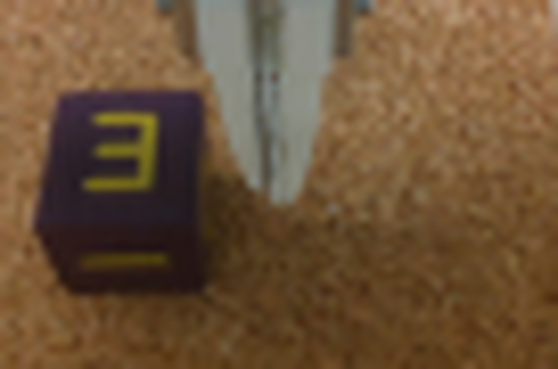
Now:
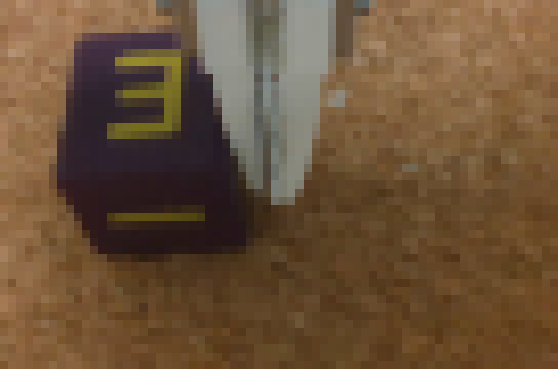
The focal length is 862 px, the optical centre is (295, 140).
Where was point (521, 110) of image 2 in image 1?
[431, 153]
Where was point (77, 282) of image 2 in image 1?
[20, 316]
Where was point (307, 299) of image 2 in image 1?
[231, 328]
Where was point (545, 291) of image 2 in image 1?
[447, 317]
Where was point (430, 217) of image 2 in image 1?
[346, 251]
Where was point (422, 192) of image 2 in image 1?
[339, 229]
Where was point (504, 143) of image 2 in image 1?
[415, 183]
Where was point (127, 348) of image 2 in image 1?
out of view
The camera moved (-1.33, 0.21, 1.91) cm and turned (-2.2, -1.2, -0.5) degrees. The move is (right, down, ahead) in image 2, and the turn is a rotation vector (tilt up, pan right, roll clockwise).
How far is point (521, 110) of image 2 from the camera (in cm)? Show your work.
In image 1: (431, 153)
Lens distortion: small
Corrected for the turn = (431, 153) rotated by (2.2, 1.2, 0.5) degrees = (450, 121)
Parallax in x = 450 - 521 = -71 px
Pixels from centre = 450 - 295 = 155 px
Depth = (focal length · move right - pixels from centre · move ahead) / parallax = (862 · (-1.33) - 155 · 1.91) / (-71) = (-1146.46 - 296.05) / (-71) = -1442.51 / (-71) = 20.3 cm
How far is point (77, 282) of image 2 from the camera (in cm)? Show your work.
In image 1: (20, 316)
Lens distortion: small
Corrected for the turn = (20, 316) rotated by (2.2, 1.2, 0.5) degrees = (40, 278)
Parallax in x = 40 - 77 = -37 px
Pixels from centre = 40 - 295 = -255 px
Depth = (focal length · move right - pixels from centre · move ahead) / parallax = (862 · (-1.33) - (-255) · 1.91) / (-37) = (-1146.46 - (-487.05)) / (-37) = -659.41 / (-37) = 17.8 cm
